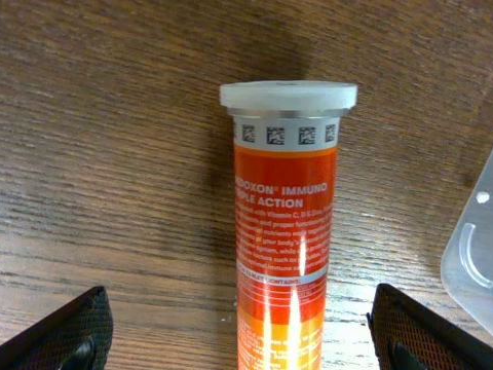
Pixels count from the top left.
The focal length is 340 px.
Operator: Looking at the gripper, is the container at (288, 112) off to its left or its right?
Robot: Right, no doubt.
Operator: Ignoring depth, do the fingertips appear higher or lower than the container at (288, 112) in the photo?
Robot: The fingertips are lower in the photo.
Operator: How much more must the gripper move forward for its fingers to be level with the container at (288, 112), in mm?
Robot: About 5 millimeters, forward only.
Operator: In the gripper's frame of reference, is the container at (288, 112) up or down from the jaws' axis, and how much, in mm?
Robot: It's 54 millimeters up.
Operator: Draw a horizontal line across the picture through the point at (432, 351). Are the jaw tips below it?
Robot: No.
